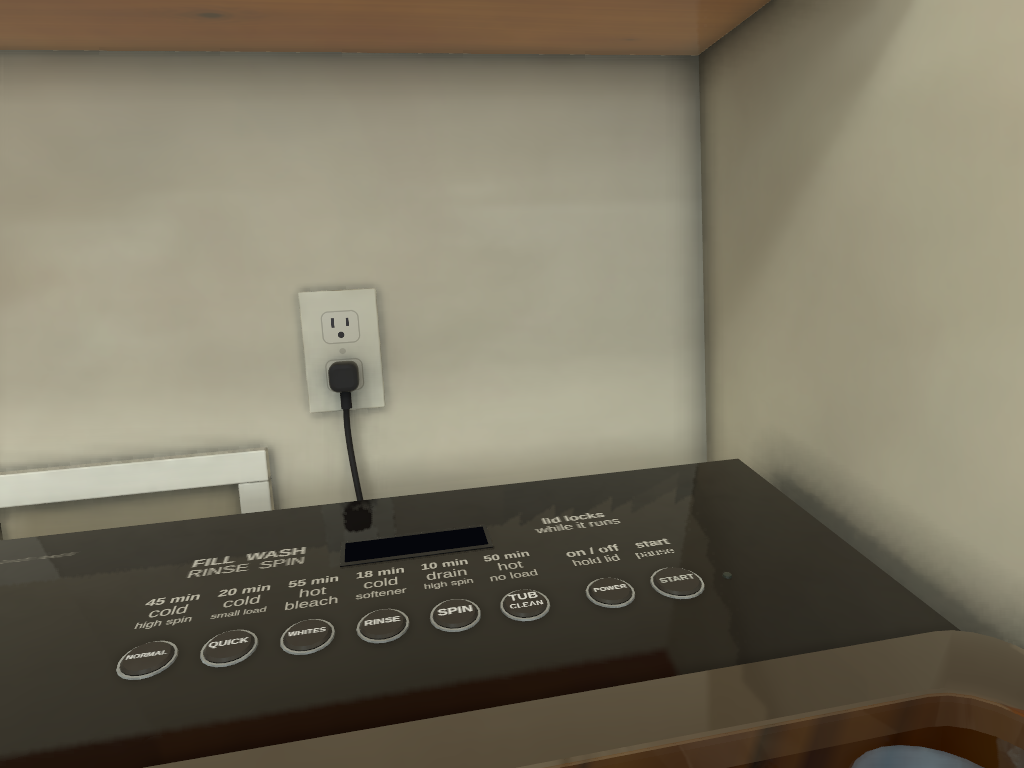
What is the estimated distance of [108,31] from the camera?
554mm

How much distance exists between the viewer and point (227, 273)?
63.6 centimetres

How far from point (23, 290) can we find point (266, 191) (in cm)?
22.7

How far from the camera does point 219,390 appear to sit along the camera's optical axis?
64.7 cm

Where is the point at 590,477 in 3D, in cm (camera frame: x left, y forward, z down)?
(-6.8, 59.2, 8.1)

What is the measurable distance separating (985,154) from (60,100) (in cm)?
69.8

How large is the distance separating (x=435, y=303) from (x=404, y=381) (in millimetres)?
83

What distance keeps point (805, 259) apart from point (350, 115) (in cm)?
42.4

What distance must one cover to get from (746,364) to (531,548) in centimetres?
30.3

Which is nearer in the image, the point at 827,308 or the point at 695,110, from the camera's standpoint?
the point at 827,308

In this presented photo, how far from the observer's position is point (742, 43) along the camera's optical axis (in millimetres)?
618

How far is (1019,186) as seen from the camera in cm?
36.8

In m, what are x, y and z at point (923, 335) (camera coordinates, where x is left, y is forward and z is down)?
(-0.264, 0.441, -0.031)

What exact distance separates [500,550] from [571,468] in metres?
0.254

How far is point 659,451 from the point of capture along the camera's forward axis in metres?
0.742

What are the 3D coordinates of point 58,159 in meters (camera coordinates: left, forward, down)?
(0.395, 0.598, -0.195)

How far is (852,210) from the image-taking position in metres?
0.496

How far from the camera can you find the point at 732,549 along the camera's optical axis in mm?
478

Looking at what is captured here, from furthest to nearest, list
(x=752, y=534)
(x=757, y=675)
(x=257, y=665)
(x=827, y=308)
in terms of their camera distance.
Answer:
1. (x=827, y=308)
2. (x=752, y=534)
3. (x=257, y=665)
4. (x=757, y=675)

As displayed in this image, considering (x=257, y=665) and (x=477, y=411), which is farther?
(x=477, y=411)

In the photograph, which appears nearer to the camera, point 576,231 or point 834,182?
point 834,182

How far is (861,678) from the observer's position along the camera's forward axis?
0.327 meters

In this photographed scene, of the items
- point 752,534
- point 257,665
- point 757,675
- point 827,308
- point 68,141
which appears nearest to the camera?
point 757,675
